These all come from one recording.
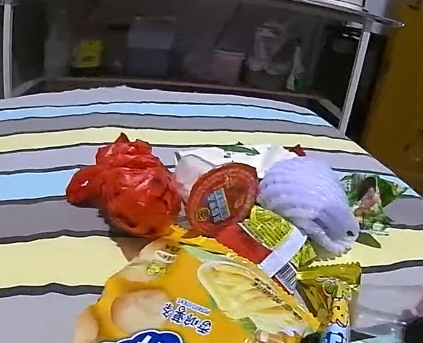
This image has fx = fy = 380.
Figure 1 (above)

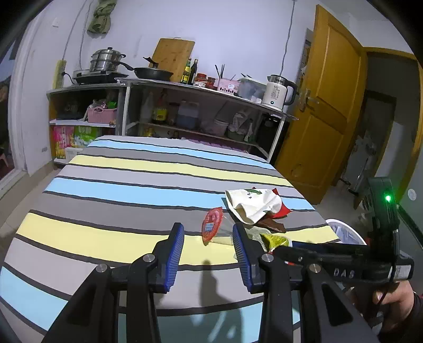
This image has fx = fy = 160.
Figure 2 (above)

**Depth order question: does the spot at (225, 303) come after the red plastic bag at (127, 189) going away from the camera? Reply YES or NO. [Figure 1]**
NO.

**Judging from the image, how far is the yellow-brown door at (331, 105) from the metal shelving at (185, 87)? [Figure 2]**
Roughly 115.4cm in a straight line.

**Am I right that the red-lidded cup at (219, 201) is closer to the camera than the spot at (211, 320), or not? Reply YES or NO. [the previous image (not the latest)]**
NO.

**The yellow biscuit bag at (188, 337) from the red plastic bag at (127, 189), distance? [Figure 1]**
It's about 9.1cm.

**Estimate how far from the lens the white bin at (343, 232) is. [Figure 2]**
It's 39.9cm away.

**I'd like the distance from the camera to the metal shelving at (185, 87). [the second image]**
Somewhere near 79.7cm.

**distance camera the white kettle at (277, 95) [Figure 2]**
84.1cm from the camera.

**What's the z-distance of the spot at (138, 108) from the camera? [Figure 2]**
I'd say 106.3cm.

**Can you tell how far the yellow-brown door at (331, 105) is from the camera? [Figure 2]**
I'd say 94.8cm.

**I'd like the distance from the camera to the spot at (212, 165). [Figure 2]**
It's about 40.9cm away.

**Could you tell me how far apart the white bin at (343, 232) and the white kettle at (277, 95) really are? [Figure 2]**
Roughly 84.8cm in a straight line.

